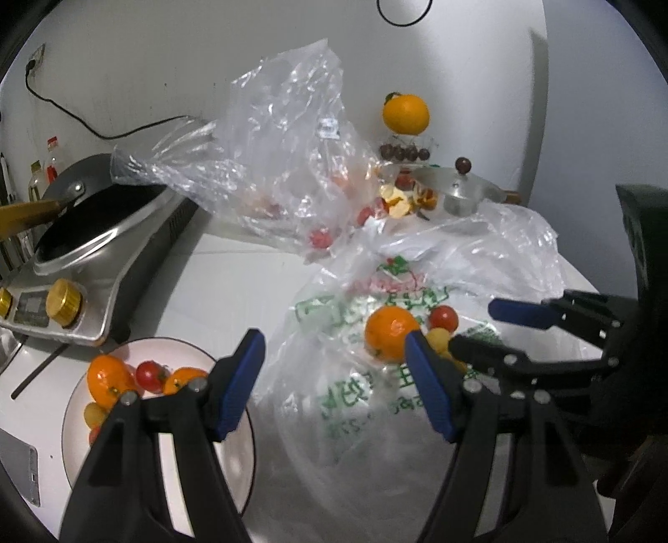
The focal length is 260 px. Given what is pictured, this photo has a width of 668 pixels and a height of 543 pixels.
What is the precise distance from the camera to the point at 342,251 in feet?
0.822

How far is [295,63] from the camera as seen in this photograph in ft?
0.749

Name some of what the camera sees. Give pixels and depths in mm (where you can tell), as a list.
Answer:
- cooker (83, 242)
- white plate (233, 451): 121 mm
- tomato (150, 375): 145 mm
- crumpled clear bag (284, 142)

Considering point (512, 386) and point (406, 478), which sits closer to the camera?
point (512, 386)

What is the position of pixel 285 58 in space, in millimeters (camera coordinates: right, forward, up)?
(-53, 213, 238)

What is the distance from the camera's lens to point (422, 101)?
0.413 metres

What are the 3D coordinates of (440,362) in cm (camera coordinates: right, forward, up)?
(4.1, 8.7, -3.5)

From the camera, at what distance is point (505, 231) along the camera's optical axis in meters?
0.226

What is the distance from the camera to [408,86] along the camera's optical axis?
48.1cm

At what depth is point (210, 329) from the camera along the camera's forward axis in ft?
0.724

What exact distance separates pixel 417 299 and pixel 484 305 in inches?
3.09

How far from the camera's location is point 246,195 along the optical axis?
0.312 metres

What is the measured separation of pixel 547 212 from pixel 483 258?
1.495ft

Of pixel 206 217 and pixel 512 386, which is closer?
pixel 512 386

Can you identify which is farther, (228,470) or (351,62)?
(351,62)

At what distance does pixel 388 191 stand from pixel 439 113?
13.23 inches

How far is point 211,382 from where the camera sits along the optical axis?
0.247 ft

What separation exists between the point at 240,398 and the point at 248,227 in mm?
278
